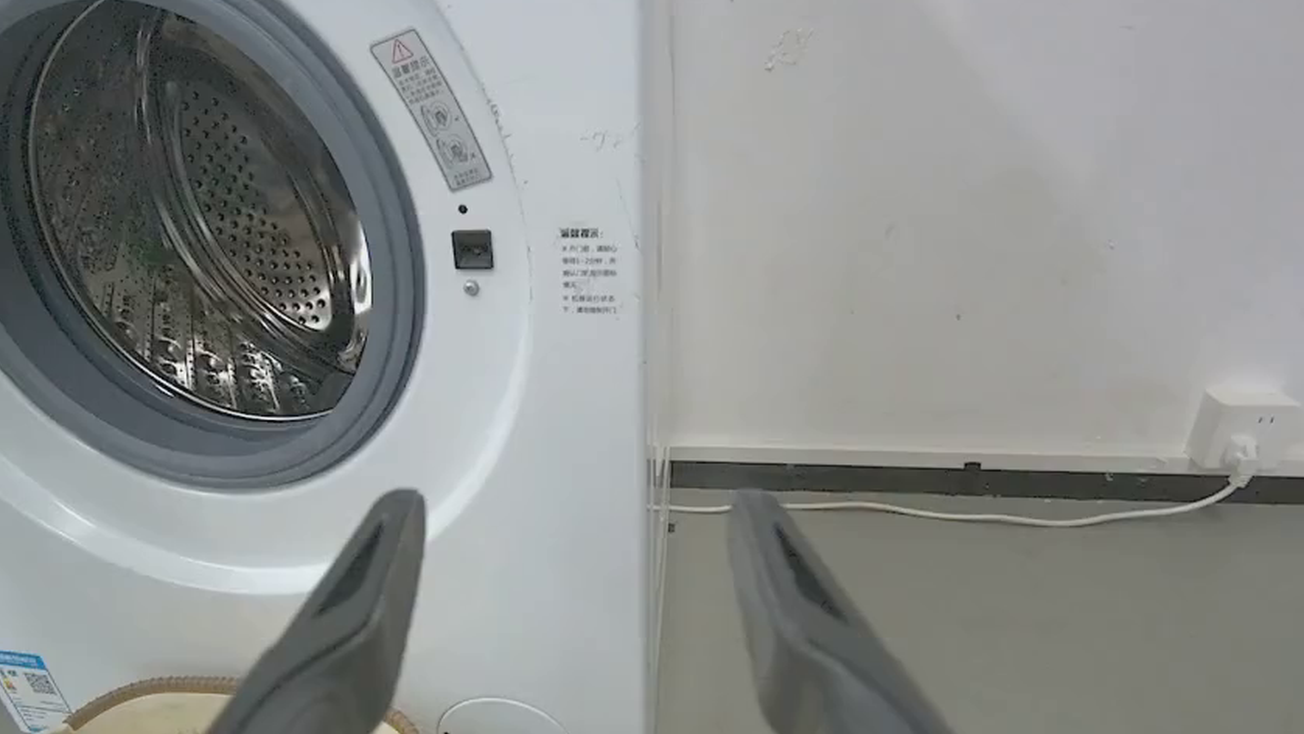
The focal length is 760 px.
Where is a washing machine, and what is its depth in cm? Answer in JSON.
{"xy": [114, 229], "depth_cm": 56.3}
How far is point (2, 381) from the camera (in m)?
0.54
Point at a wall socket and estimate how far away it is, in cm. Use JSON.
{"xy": [1239, 411], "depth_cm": 85.4}
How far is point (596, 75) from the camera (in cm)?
35.3
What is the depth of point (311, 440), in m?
0.51
